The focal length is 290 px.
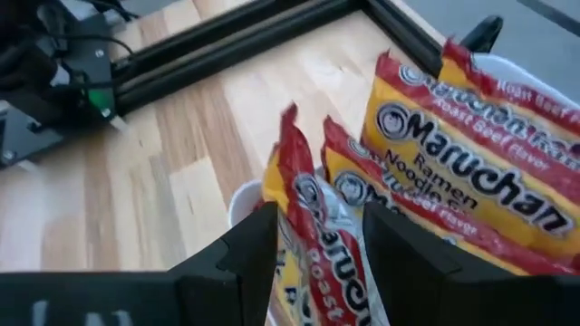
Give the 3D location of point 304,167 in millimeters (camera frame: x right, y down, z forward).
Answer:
(5, 1, 113)

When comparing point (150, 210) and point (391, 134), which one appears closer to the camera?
point (391, 134)

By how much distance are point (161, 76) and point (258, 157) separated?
0.536 feet

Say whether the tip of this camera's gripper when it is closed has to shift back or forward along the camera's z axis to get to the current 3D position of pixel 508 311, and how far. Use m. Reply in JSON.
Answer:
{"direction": "back", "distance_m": 0.073}

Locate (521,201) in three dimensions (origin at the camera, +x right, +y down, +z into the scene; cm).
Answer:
(10.4, 1.6, 13.3)

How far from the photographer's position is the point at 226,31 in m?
0.36

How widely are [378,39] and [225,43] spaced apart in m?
0.17

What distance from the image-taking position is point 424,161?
0.16m

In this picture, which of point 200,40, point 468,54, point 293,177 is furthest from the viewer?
point 200,40

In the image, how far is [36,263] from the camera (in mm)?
265

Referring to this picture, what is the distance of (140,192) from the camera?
0.28 metres

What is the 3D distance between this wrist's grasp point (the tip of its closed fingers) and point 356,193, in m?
0.06

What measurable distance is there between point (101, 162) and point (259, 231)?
30.1 cm

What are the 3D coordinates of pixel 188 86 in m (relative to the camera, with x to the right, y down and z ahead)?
(-0.118, -0.090, 0.336)

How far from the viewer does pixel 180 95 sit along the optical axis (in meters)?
0.33

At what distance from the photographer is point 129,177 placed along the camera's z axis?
0.29 meters

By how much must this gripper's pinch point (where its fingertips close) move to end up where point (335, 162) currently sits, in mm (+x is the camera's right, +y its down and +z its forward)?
(14, -20, 56)

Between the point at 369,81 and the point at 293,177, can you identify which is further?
the point at 369,81

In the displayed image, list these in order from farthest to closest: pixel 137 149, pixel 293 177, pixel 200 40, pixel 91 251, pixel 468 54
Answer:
pixel 200 40 > pixel 137 149 > pixel 91 251 > pixel 468 54 > pixel 293 177

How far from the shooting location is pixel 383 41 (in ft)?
1.01

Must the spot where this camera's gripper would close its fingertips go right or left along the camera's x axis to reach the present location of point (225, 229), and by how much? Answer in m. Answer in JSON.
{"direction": "left", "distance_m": 0.066}

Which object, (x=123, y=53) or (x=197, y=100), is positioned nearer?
(x=197, y=100)

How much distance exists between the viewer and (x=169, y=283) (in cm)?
3.5

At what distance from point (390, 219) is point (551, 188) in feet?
0.32

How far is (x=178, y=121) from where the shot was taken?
31.3 centimetres

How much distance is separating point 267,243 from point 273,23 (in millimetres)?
321

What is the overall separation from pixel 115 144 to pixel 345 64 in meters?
0.26
